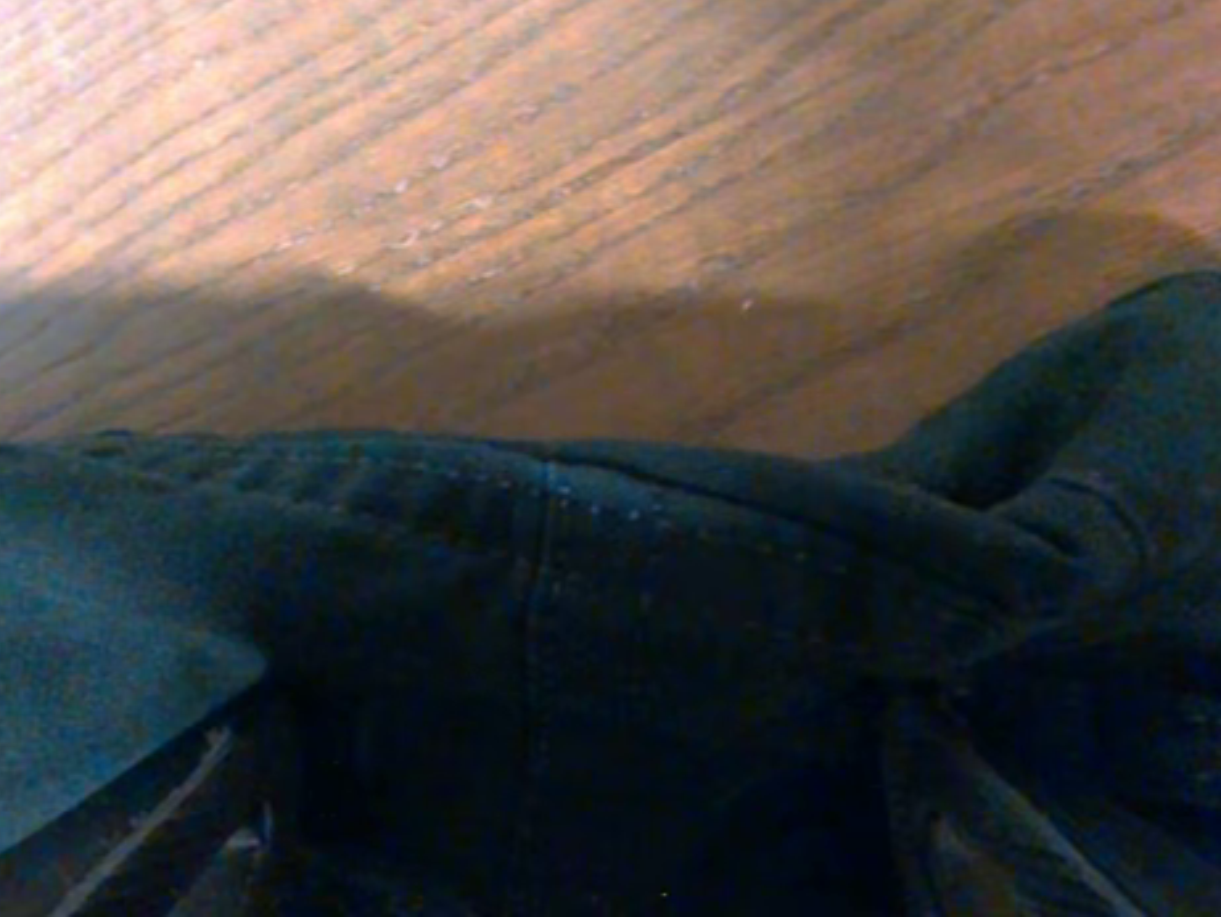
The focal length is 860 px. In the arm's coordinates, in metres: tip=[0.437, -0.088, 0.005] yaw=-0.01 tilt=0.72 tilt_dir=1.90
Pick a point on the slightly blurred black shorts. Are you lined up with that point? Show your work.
Slightly blurred black shorts: pixel (669, 680)
Going straight down, the gripper lands at: (599, 745)
Offset right in the picture ≈ 0.009 m
Offset up in the picture ≈ 0.008 m
Picture right, in the arm's axes = (cos(yaw), sin(yaw)) = (cos(-0.01), sin(-0.01)) = (1.000, -0.010)
Picture up, in the arm's axes = (-sin(yaw), cos(yaw)) = (0.010, 1.000)
Move = offset right · picture right + offset up · picture up = 0.009 · (1.000, -0.010) + 0.008 · (0.010, 1.000) = (0.009, 0.008) m
Goal = tip + move = (0.437, -0.088) + (0.009, 0.008) = (0.446, -0.080) m
Length of the move = √(0.009² + 0.008²) = 0.012 m
Lined up (within 0.02 m)? 0.012 < 0.02, so yes
